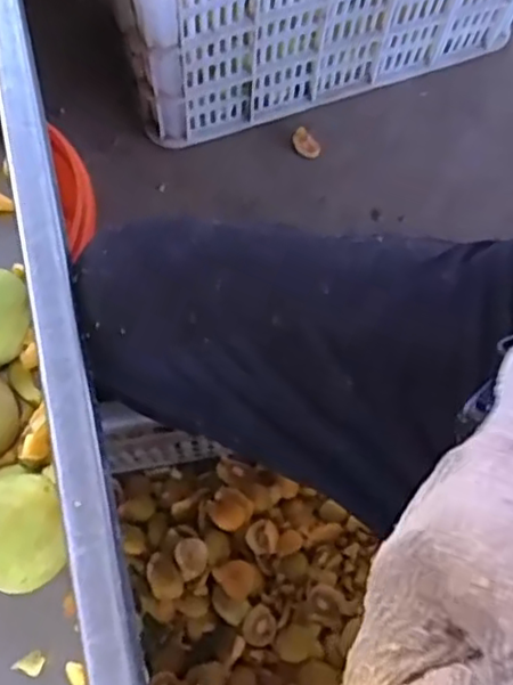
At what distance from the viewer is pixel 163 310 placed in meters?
0.355

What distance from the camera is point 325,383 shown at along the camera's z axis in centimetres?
36.7

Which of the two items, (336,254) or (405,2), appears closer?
(336,254)

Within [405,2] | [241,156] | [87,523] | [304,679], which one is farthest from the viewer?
[241,156]

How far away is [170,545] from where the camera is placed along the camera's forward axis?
74.4 cm

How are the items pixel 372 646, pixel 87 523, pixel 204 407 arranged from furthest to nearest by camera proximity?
1. pixel 204 407
2. pixel 87 523
3. pixel 372 646

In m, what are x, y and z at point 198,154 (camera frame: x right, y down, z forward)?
(-0.075, -0.246, 0.920)

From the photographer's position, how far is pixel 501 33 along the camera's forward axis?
0.980m

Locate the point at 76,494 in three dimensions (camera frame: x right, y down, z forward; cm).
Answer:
(-8.3, 6.8, 34.0)

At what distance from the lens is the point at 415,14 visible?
34.26 inches

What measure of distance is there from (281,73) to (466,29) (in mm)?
274

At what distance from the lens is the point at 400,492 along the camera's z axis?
1.294ft

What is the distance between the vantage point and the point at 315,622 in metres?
0.741

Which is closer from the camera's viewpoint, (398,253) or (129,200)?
(398,253)

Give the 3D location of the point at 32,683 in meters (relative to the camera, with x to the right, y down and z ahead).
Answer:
(-0.108, 0.162, 0.366)

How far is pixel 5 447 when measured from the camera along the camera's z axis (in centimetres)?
38.7

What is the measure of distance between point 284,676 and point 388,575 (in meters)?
0.598

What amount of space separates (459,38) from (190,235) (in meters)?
0.755

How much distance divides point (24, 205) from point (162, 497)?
1.485 ft

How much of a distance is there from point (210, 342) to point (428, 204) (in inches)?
25.49

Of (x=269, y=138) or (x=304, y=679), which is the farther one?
(x=269, y=138)

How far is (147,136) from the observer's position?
3.039 ft

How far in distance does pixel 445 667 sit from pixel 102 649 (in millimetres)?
184
